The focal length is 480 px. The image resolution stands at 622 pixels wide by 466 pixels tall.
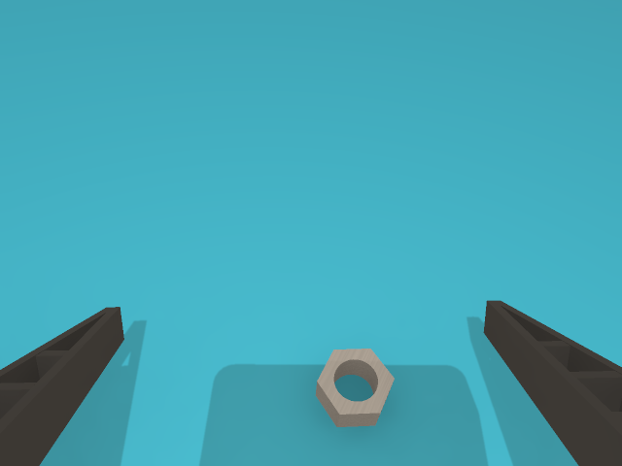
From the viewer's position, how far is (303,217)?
0.160m

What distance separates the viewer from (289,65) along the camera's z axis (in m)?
0.222

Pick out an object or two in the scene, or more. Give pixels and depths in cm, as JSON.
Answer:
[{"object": "nut", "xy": [357, 367], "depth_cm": 12.1}]

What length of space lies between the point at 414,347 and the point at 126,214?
0.099 meters

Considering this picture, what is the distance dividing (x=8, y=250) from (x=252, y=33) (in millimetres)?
154

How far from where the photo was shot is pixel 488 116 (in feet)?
0.658

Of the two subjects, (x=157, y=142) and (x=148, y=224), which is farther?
(x=157, y=142)

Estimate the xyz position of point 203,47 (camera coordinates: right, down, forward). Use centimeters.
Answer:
(-5.1, -8.9, 23.0)

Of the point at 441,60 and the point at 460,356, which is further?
the point at 441,60

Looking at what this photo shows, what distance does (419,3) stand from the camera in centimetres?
26.9

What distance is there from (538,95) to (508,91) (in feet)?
0.043

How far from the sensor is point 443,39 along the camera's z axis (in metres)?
0.243

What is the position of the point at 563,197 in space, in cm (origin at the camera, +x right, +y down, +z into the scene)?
(8.9, -1.3, 17.0)

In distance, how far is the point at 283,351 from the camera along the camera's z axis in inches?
5.03

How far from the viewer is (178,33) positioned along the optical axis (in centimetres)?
23.8

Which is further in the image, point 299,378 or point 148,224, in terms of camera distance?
point 148,224

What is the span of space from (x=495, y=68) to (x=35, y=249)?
0.205 metres

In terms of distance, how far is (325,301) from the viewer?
13.9 cm
